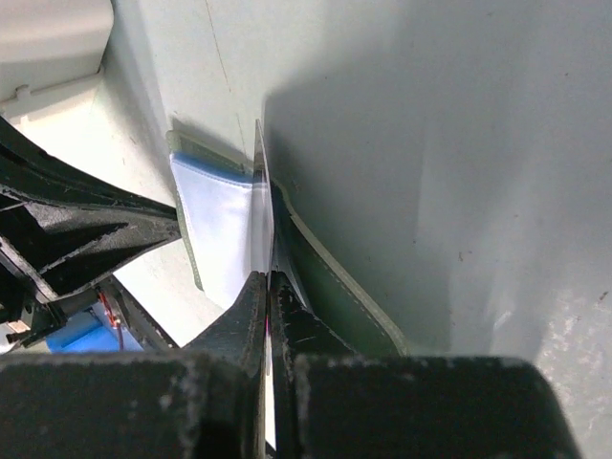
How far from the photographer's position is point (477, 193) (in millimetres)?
99

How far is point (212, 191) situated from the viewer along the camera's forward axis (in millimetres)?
179

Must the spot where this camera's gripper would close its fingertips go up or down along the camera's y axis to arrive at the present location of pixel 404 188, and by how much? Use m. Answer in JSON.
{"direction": "up", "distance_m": 0.029}

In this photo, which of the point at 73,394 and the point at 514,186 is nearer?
the point at 73,394

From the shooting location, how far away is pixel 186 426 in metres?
0.030

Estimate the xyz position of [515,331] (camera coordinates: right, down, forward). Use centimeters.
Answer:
(5.4, 2.6, 11.0)

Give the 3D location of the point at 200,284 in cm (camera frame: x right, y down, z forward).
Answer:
(-6.3, 3.2, 23.7)

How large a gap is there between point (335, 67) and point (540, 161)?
0.182 feet

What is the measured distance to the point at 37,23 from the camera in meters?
0.158

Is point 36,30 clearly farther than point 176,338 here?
No

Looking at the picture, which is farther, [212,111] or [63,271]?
[63,271]

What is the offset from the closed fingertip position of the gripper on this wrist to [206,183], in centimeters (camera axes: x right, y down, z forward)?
(-3.1, -3.8, 3.0)

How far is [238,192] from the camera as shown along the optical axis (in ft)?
0.552

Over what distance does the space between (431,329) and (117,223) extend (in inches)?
6.36

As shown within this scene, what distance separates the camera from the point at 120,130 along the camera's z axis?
25.5 cm

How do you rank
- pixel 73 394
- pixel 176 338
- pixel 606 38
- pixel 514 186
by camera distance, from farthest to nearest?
pixel 176 338 > pixel 514 186 > pixel 606 38 > pixel 73 394

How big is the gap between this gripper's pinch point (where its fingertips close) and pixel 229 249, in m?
0.052

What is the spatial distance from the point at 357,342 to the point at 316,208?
5.5cm

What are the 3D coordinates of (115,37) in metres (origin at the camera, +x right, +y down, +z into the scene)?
(-0.096, -0.096, 0.198)

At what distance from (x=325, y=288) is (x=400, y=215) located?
0.166ft

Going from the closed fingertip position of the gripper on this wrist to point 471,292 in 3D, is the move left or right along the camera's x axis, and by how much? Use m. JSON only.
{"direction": "right", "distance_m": 0.058}

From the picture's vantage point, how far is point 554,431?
0.033 meters

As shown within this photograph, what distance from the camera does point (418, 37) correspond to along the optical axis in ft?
0.302

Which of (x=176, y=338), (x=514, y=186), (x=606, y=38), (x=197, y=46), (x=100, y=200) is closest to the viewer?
(x=606, y=38)

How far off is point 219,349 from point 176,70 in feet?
0.443

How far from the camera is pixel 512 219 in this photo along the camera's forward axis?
9.7 cm

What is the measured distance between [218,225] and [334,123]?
3.50 inches
